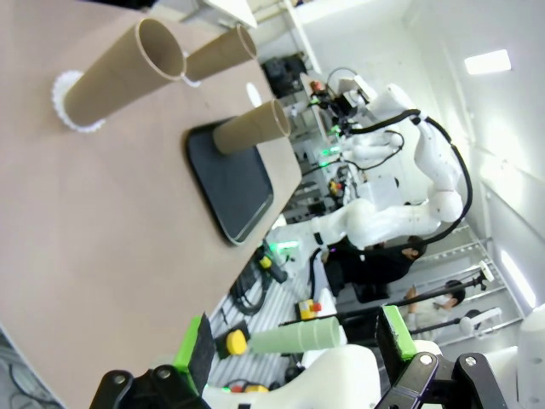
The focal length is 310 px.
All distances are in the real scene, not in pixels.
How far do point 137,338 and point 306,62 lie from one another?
4.072 m

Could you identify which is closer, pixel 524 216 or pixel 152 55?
pixel 152 55

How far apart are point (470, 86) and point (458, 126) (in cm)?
89.8

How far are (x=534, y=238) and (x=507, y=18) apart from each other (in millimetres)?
2212

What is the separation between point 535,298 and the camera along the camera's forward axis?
234.5cm

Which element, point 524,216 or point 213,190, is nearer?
point 213,190

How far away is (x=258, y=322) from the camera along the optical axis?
3.058ft

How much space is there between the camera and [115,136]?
41.0 centimetres

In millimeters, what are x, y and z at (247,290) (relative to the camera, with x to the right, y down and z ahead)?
(-80, 245, 909)

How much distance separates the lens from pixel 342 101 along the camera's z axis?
0.846m

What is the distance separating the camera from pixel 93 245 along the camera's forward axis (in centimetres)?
33.4

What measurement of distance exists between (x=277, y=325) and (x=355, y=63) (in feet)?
15.104

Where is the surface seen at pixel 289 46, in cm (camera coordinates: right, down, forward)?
(19.9, -216.4, 376.6)

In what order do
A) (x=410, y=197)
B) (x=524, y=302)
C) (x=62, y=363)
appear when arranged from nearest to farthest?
(x=62, y=363) → (x=524, y=302) → (x=410, y=197)

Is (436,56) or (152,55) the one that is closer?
(152,55)

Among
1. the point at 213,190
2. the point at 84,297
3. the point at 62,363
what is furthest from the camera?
the point at 213,190

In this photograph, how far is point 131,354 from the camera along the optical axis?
0.335 metres

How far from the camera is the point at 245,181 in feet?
2.554

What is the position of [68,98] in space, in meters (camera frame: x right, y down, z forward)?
(-0.266, -0.142, 0.321)

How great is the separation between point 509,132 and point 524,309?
1.922 m

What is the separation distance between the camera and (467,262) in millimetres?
3878

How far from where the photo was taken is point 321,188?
8.760ft

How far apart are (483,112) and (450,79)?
0.801m
